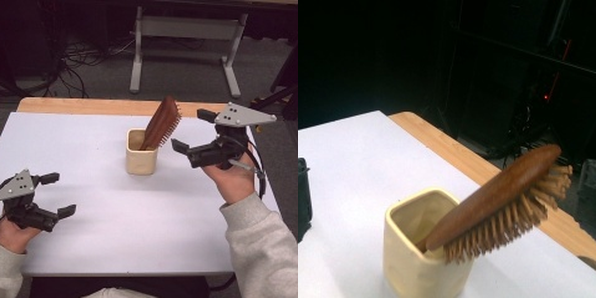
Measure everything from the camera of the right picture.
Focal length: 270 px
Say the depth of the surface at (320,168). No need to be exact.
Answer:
That's 19 in.
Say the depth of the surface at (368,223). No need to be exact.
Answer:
That's 15 in.
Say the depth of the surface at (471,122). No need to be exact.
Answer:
That's 70 in.
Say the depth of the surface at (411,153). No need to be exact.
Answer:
That's 22 in.
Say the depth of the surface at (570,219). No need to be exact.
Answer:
That's 19 in.
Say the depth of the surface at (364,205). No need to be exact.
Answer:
That's 16 in.
